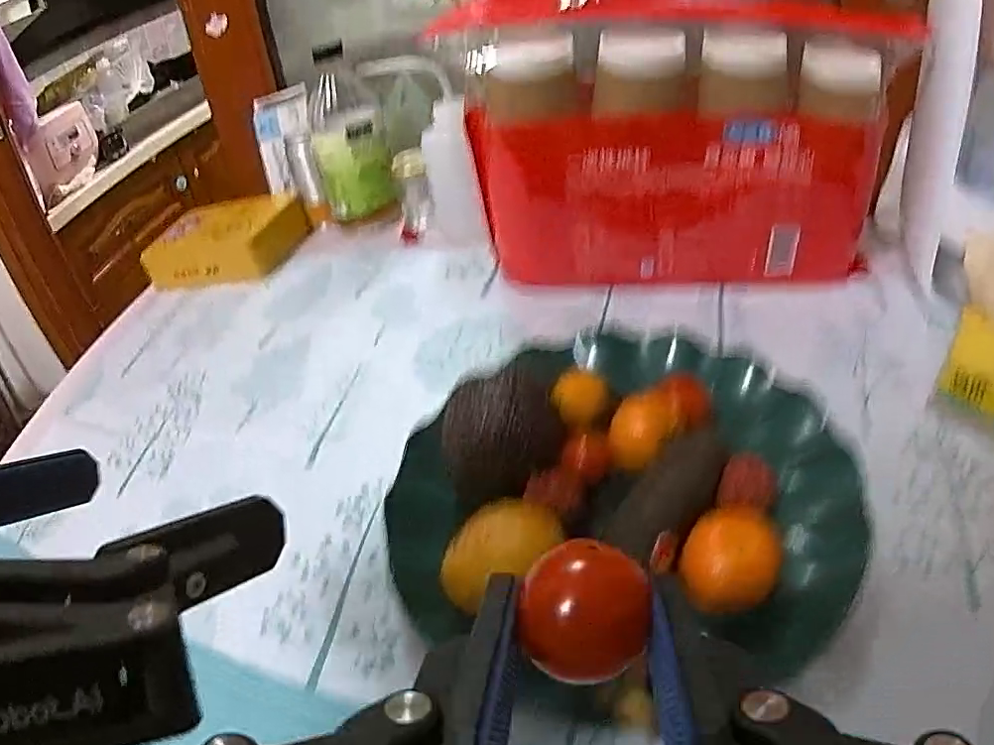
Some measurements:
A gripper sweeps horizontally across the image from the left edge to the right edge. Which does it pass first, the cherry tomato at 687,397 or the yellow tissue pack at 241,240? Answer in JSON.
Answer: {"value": "the yellow tissue pack"}
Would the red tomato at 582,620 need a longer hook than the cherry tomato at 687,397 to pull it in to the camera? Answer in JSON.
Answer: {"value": "no"}
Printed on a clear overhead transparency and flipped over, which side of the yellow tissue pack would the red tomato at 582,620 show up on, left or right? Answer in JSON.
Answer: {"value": "left"}
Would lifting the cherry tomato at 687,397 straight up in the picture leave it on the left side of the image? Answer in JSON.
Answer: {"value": "no"}
